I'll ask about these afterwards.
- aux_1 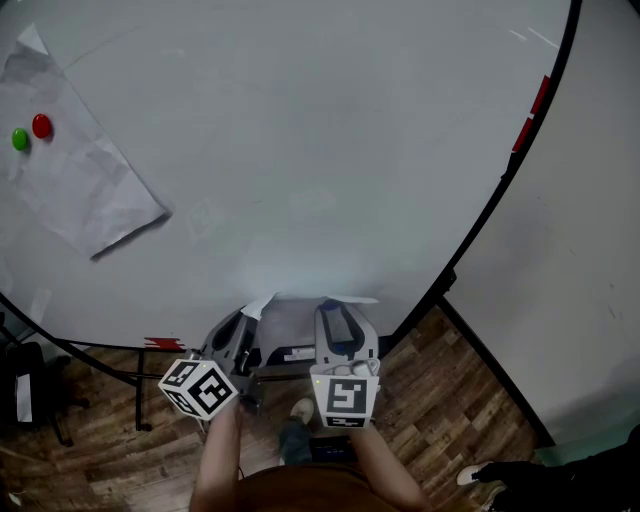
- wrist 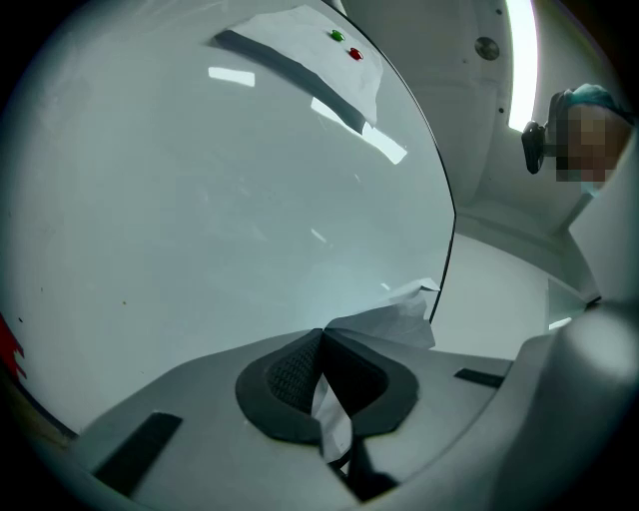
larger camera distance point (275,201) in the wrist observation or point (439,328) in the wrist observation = Point (439,328) in the wrist observation
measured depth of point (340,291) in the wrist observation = 13.8 centimetres
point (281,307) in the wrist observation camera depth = 10.6 centimetres
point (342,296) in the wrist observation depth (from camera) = 14.0 centimetres
